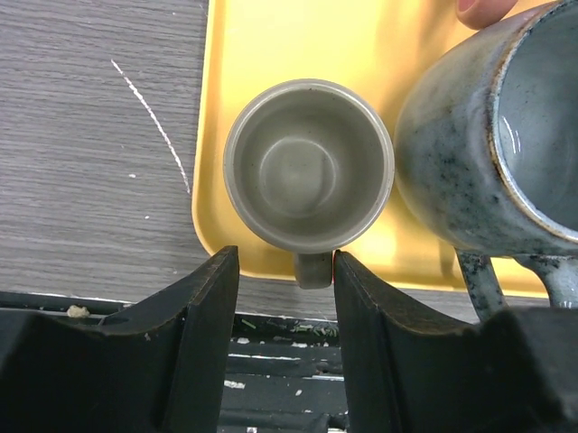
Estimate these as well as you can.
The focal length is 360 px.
**Question:** If the olive cup seen at <307, 167> and the speckled grey cup seen at <452, 153> traded places, would the olive cup seen at <307, 167> then be on the left or right of the speckled grey cup seen at <452, 153> in the photo?
**Answer:** Right

**Question:** In the camera image, which way does the gripper travel when it goes straight from the olive cup seen at <307, 167> over to the speckled grey cup seen at <452, 153>: left or right?
**Answer:** Right

**Question:** If someone said the olive cup seen at <307, 167> is farther from the camera than the speckled grey cup seen at <452, 153>, would they be wrong or right?
**Answer:** Right

